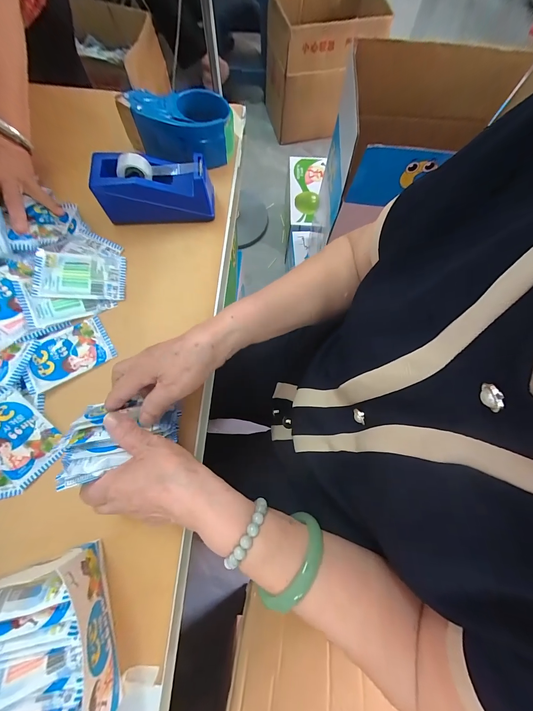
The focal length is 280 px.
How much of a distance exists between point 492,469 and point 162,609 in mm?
352

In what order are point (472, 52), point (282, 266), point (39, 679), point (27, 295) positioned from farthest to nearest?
1. point (282, 266)
2. point (472, 52)
3. point (27, 295)
4. point (39, 679)

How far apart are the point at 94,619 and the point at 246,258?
1080mm

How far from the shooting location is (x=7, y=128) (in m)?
0.38

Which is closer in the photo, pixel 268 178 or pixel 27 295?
pixel 27 295

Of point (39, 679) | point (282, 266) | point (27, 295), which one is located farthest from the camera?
point (282, 266)

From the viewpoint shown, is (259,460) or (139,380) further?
(259,460)

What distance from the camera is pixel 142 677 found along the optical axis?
27.6 cm

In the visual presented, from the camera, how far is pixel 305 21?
36.05 inches

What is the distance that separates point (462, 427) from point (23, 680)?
1.320 ft

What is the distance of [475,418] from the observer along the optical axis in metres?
0.18

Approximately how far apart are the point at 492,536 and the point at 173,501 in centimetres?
21.4

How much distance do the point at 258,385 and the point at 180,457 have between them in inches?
10.33

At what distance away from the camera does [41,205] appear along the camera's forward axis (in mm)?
399

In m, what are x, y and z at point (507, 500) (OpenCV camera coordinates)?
(0.133, 0.080, 0.156)

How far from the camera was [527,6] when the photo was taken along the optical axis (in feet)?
5.27

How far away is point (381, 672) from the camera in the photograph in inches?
8.37

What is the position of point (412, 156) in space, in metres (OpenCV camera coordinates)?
(0.209, -0.284, 0.404)

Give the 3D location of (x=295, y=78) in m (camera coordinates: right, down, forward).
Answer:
(0.107, -1.023, 1.043)

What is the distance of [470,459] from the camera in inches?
6.92

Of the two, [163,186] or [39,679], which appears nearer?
[39,679]

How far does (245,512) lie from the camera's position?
232mm

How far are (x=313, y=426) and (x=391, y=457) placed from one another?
0.12 m
